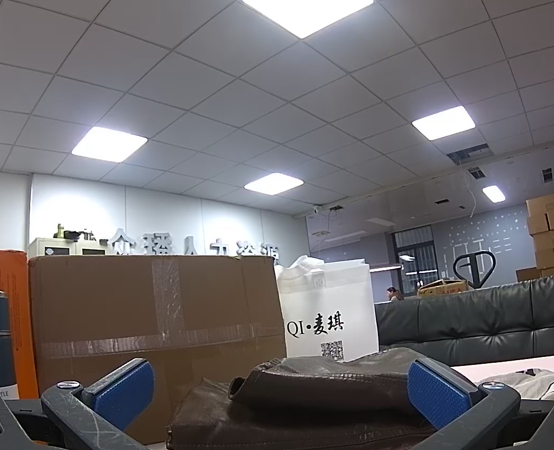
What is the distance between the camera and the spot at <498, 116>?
362 cm from the camera.
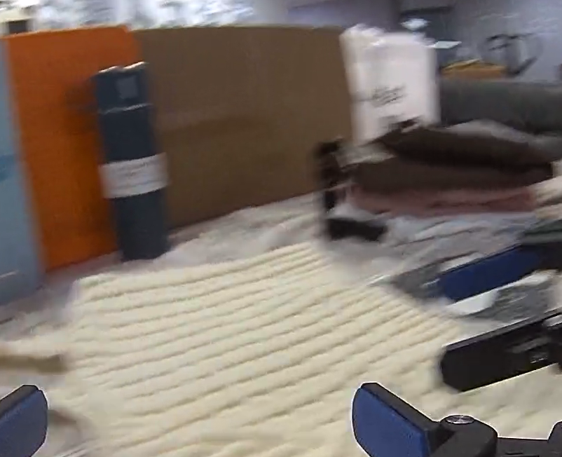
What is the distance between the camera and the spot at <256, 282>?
43 cm from the camera.
